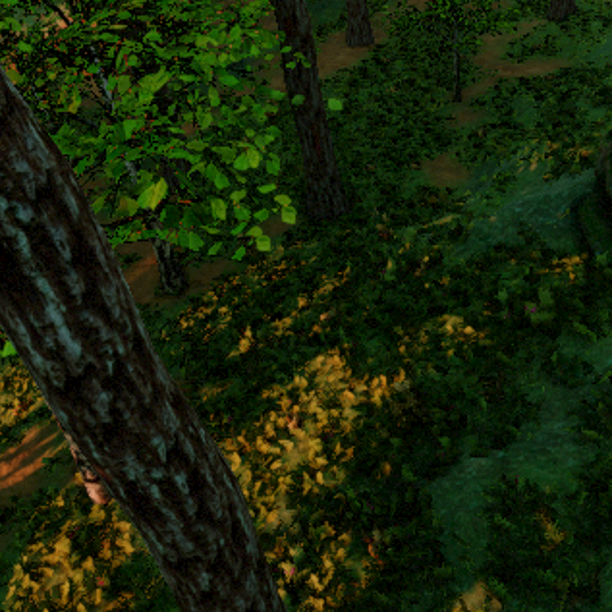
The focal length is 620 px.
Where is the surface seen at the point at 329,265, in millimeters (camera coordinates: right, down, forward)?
(546, -1101, 15412)

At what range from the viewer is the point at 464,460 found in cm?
975

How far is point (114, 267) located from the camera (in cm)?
402

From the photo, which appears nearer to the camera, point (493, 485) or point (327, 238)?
point (493, 485)

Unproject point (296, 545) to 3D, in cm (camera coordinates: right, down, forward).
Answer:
(-18, 341, 987)

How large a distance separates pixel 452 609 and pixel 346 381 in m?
4.54

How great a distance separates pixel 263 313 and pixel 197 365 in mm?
1919

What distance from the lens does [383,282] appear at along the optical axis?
13.8 m

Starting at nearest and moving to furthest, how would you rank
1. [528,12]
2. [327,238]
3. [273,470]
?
[273,470] < [327,238] < [528,12]

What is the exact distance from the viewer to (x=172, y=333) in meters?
15.7

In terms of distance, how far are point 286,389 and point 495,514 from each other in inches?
192

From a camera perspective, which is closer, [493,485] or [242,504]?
[242,504]

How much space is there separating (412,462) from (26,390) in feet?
35.8

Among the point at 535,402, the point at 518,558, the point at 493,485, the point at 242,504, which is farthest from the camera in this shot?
the point at 535,402

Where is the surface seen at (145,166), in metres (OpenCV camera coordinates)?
(-6.14, -5.37, 22.74)

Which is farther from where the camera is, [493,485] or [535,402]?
[535,402]

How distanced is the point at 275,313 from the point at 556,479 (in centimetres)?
743

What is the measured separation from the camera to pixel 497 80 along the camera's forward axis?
2299cm

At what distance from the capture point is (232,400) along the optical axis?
43.3ft

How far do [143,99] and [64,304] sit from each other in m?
3.47

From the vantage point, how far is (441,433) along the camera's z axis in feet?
34.4

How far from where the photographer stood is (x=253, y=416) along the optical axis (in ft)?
41.3

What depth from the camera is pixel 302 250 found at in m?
16.9
